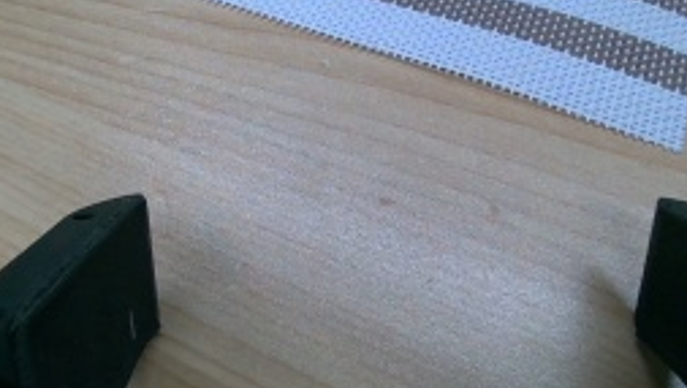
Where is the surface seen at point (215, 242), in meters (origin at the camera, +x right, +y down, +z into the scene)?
(-0.024, 0.009, 0.110)

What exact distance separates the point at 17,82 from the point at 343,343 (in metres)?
0.09

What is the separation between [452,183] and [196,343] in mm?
56

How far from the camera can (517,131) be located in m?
0.12

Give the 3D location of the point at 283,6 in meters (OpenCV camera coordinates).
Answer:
(-0.014, -0.043, 0.136)

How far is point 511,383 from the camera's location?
9.8cm

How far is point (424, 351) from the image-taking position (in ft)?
0.33

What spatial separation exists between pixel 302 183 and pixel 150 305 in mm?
36

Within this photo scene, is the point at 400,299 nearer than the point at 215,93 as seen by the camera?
Yes

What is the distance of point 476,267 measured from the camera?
107 mm

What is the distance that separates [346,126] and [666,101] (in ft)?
0.22

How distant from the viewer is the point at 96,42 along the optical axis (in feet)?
0.43

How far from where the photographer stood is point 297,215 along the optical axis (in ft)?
0.37

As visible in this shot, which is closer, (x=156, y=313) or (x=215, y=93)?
(x=156, y=313)

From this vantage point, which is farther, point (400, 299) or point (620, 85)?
point (620, 85)

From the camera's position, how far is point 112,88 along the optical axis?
0.13 m

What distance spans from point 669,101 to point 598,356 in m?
0.06

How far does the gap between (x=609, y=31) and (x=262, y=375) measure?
0.344 ft

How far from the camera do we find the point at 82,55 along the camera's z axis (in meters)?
0.13

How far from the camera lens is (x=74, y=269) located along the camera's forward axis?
0.07 m

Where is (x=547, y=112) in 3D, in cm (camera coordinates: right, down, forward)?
(4.2, -1.7, 12.2)
